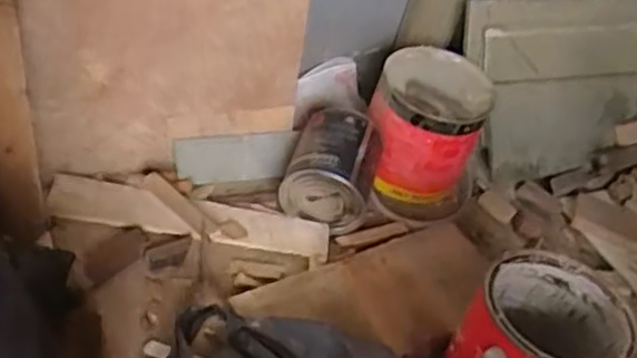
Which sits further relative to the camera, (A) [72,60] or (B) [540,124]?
(B) [540,124]

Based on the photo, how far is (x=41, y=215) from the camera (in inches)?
35.08

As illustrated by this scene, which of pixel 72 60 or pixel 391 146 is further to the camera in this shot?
pixel 391 146

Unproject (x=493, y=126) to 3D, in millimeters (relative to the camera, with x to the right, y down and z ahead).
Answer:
(263, -80, 1163)

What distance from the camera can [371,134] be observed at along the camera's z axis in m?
0.987

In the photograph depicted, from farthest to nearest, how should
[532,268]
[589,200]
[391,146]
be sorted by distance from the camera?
1. [589,200]
2. [391,146]
3. [532,268]

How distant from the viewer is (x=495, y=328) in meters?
0.741

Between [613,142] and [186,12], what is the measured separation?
0.690m

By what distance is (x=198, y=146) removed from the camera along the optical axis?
1009mm

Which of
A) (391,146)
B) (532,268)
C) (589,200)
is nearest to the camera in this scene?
(532,268)

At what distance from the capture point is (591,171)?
1177mm

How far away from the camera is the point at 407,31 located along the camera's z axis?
114.1cm

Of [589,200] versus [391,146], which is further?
[589,200]

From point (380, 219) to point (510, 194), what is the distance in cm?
22.5

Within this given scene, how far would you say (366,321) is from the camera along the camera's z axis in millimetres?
907

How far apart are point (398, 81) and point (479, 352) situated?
398 millimetres

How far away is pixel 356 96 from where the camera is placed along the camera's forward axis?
1.184 metres

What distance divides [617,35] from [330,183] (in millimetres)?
563

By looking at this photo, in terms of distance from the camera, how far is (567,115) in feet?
3.922

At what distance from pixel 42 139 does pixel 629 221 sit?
2.744 ft

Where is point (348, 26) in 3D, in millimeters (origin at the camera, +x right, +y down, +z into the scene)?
(48, -248, 1222)

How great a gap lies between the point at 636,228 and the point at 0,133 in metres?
0.883

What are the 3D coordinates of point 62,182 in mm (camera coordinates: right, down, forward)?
(-327, 5, 943)
